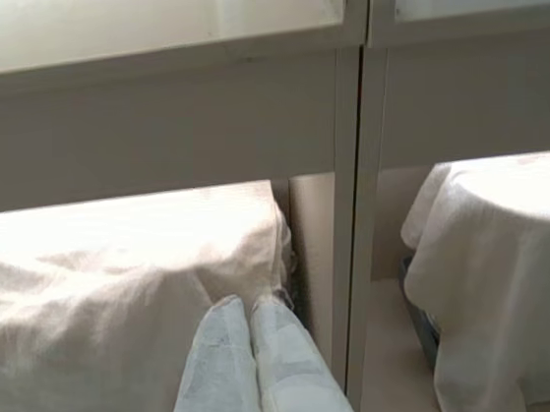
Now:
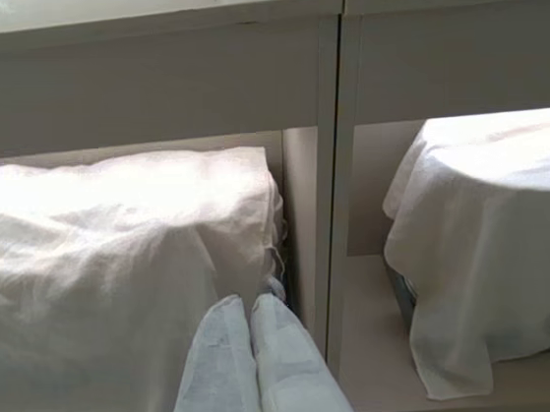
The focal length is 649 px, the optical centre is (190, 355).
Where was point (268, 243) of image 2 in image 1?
[275, 283]
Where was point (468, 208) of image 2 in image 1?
[501, 243]
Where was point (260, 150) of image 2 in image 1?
[265, 183]
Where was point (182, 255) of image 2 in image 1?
[180, 300]
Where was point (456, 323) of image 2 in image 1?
[486, 365]
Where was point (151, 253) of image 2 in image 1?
[146, 300]
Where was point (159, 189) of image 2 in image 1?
[154, 224]
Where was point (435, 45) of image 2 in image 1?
[476, 78]
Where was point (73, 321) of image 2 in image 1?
[62, 374]
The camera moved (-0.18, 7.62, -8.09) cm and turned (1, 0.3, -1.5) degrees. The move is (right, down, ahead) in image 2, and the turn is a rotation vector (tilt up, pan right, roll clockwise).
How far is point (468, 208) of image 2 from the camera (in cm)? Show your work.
Match in image 1: (501, 243)
Lens distortion: small
Corrected for the turn = (501, 243) rotated by (-1, -0.3, 1.5) degrees = (499, 263)
Disparity in y = 263 - 208 = 55 px
Pixels from centre = 263 - 355 = -92 px
Depth = (focal length * move down - pixels from centre * move ahead) / disparity = (649 * 7.62 - (-92) * (-8.09)) / 55 = (4945.38 - 744.28) / 55 = 4201.1 / 55 = 76.4 cm
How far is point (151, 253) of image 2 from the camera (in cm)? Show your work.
Match in image 1: (146, 300)
Lens distortion: small
Corrected for the turn = (146, 300) rotated by (-1, -0.3, 1.5) degrees = (144, 310)
Disparity in y = 310 - 253 = 57 px
Pixels from centre = 310 - 355 = -45 px
Depth = (focal length * move down - pixels from centre * move ahead) / disparity = (649 * 7.62 - (-45) * (-8.09)) / 57 = (4945.38 - 364.05) / 57 = 4581.33 / 57 = 80.4 cm
